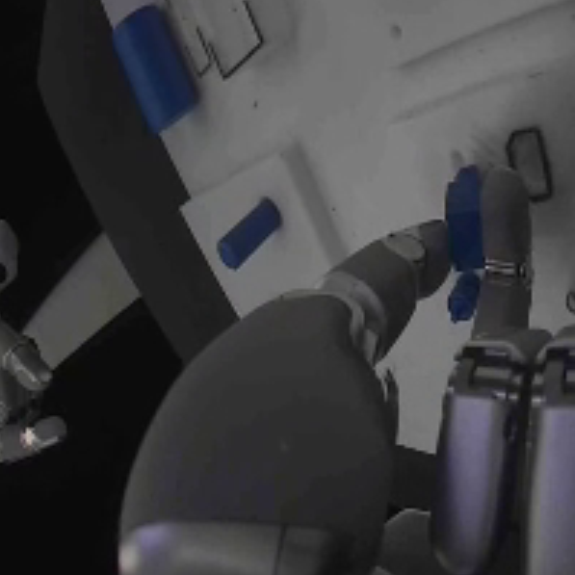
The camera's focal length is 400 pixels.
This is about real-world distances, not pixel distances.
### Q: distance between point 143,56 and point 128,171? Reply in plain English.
I'd say 0.219 metres.

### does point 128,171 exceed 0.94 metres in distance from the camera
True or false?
false

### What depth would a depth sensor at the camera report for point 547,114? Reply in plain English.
0.101 metres from the camera.

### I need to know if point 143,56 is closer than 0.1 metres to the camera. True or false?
false

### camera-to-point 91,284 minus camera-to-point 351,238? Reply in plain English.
1.250 metres farther.

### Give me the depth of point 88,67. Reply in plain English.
Maybe 0.379 metres.

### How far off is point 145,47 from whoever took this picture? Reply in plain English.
About 0.221 metres.

